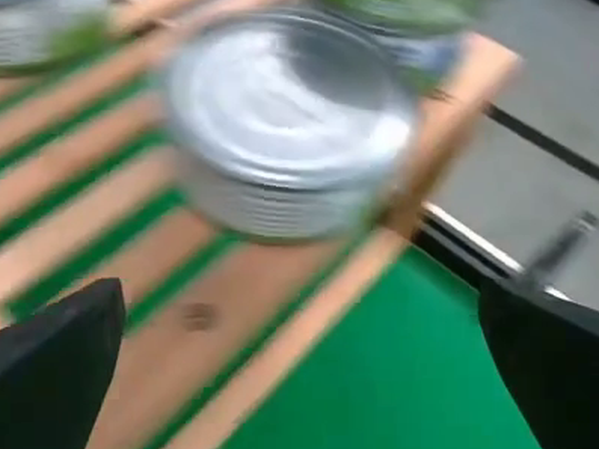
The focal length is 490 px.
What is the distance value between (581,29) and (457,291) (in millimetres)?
2119

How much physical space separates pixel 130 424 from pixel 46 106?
12.7 cm

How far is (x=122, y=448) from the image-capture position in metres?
0.129

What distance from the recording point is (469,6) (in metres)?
0.186

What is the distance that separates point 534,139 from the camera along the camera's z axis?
1629 mm

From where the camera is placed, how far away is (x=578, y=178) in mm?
1552

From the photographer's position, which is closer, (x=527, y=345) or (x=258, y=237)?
(x=527, y=345)

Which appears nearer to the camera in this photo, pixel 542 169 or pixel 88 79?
pixel 88 79

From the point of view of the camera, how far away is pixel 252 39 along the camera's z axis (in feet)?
0.544

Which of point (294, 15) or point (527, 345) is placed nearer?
point (527, 345)

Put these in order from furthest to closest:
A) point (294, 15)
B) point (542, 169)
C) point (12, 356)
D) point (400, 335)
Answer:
point (542, 169)
point (400, 335)
point (294, 15)
point (12, 356)

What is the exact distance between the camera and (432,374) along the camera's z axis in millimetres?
331

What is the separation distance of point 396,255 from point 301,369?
4.33 inches

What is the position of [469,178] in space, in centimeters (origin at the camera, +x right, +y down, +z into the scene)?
(49.9, -13.7, 149.7)

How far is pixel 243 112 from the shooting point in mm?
149

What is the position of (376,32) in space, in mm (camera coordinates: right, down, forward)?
(28, -71, 182)

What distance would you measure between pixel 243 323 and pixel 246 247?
2.7 cm

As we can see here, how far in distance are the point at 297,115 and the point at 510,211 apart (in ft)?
4.661

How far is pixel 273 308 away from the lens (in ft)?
0.518

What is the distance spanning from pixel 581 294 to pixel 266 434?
1.268m

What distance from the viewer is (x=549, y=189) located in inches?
59.53

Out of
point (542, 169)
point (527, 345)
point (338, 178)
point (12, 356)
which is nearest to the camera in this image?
point (12, 356)

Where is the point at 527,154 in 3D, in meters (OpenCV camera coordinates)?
(0.703, -0.219, 1.585)
